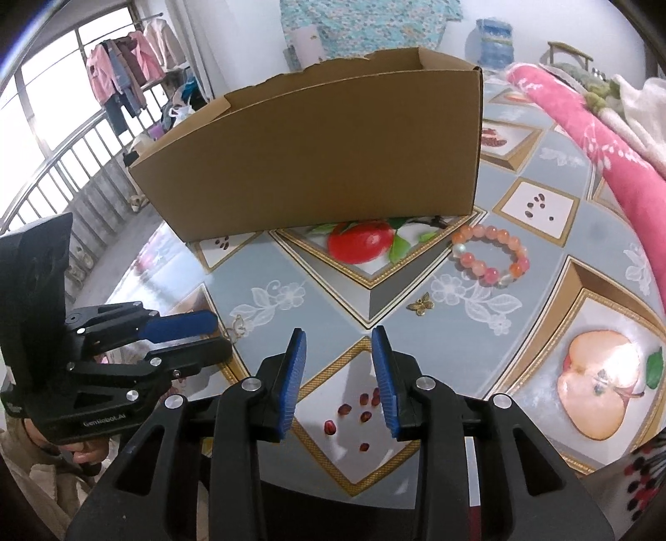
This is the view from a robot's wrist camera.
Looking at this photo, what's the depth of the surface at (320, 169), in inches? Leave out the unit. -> 6.4
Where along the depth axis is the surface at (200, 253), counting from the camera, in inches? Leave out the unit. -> 9.2
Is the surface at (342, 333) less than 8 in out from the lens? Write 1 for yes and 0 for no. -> 1
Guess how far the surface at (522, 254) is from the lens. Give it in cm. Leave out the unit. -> 13.8
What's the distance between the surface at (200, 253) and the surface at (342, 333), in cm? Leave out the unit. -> 17.9
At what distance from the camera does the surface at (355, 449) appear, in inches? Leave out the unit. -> 4.1
